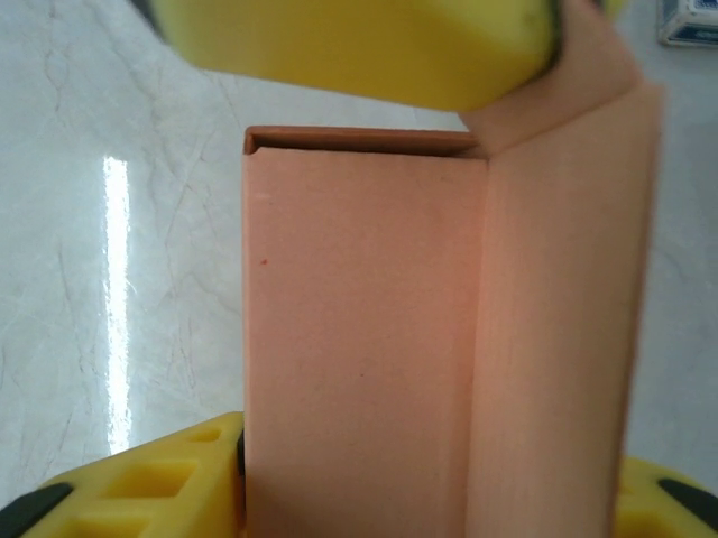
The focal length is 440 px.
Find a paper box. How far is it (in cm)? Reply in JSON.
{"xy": [444, 280], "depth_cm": 6.5}
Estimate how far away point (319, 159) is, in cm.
6.3
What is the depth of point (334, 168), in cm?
6.3
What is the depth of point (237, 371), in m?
0.20
